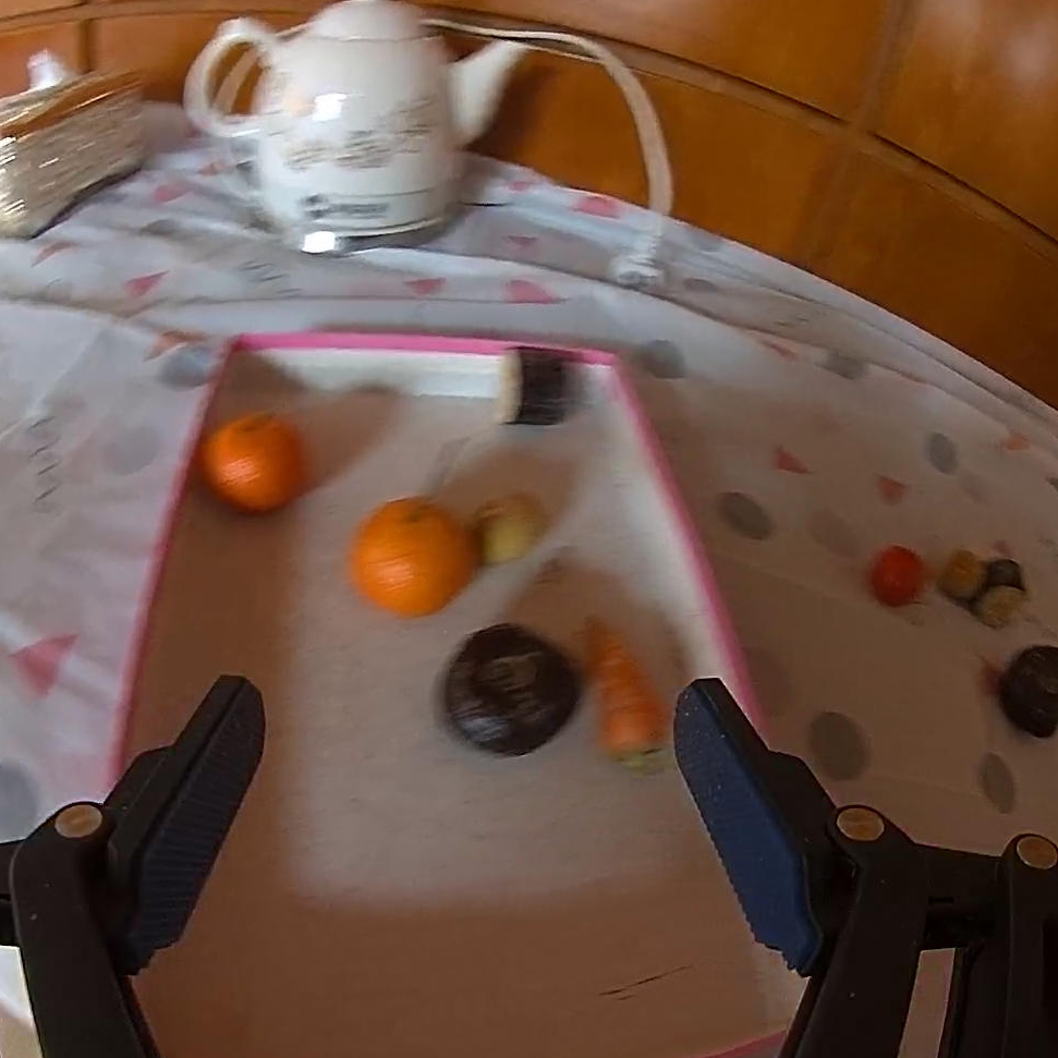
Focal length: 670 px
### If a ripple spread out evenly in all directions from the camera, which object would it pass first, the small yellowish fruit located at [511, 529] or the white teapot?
The small yellowish fruit.

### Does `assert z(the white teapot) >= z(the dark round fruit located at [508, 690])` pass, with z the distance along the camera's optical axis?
Yes.

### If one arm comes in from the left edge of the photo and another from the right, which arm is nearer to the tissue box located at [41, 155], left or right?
Left.

